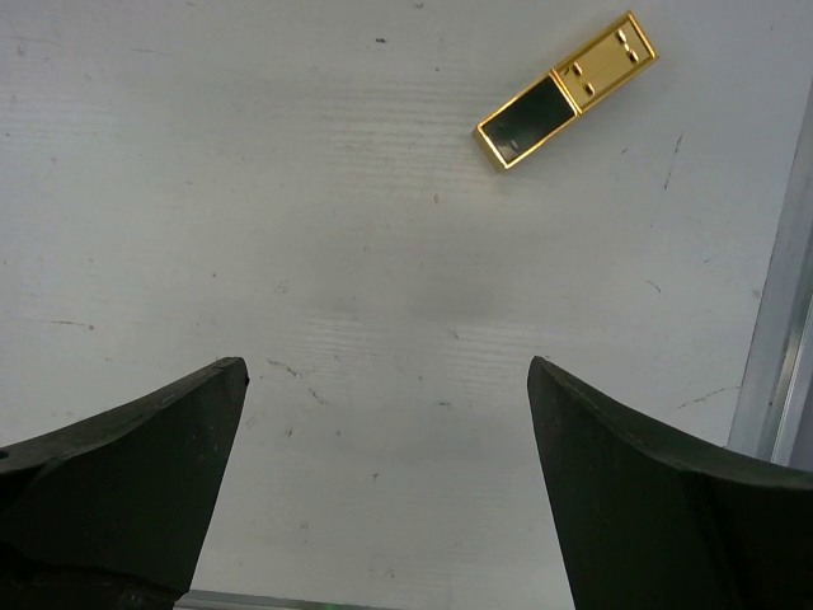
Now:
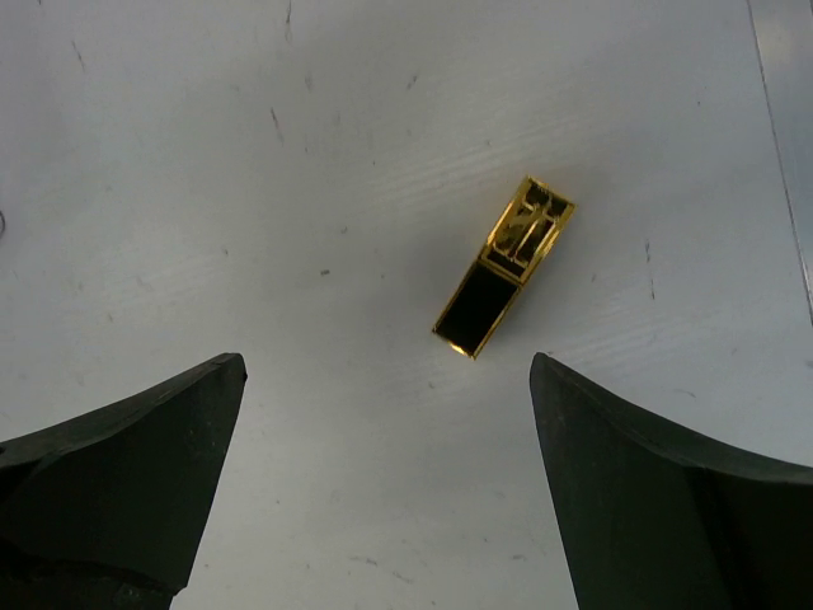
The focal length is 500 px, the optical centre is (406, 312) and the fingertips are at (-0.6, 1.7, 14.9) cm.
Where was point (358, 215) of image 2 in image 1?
out of view
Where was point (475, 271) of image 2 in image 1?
[542, 82]
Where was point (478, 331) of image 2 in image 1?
[521, 143]
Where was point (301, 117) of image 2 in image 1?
out of view
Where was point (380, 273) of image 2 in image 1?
[436, 65]
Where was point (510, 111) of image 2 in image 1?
out of view
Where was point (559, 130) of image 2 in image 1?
out of view
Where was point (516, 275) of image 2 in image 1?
[578, 101]
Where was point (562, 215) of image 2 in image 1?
[642, 60]
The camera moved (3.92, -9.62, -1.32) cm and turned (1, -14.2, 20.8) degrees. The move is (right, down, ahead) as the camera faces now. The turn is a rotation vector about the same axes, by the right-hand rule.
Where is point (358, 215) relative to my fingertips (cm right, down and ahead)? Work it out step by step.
In image 1: out of view, so can't triangulate
Depth by eye ≈ 22.6 cm
Right of the camera = (x − centre x) × depth ÷ focal length = (358 − 406) × 22.6 ÷ 500 = -2.2 cm
Down from the camera = (y − centre y) × depth ÷ focal length = (215 − 312) × 22.6 ÷ 500 = -4.4 cm
Offset = (right, down, depth) − fingertips = (-2.2, -4.4, 22.6) − (-0.6, 1.7, 14.9) = (-1.6, -6.1, 7.7) cm
Is that point where the fingertips would close? no
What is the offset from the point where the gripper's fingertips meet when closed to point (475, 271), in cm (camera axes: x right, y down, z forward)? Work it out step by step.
In image 1: (542, 82)
Lens distortion: small
With the camera's turn undone = (542, 82) rotated by (-1, 14.2, -20.8) degrees = (582, 15)
Shift in y = 15 − 271 = -256 px
Pixels from centre = 15 − 312 = -297 px
Depth = (focal length × move down − pixels from centre × move ahead) ÷ shift = (500 × (-9.62) − (-297) × (-1.32)) ÷ (-256) = (-4810 − 392.04) ÷ (-256) = -5202.04 ÷ (-256) = 20.3 cm
Right of the camera = (x − centre x) × depth ÷ focal length = (475 − 406) × 20.3 ÷ 500 = 2.8 cm
Down from the camera = (y − centre y) × depth ÷ focal length = (271 − 312) × 20.3 ÷ 500 = -1.7 cm
Offset = (right, down, depth) − fingertips = (2.8, -1.7, 20.3) − (-0.6, 1.7, 14.9) = (3.4, -3.4, 5.4) cm
Is that point where the fingertips would close? no
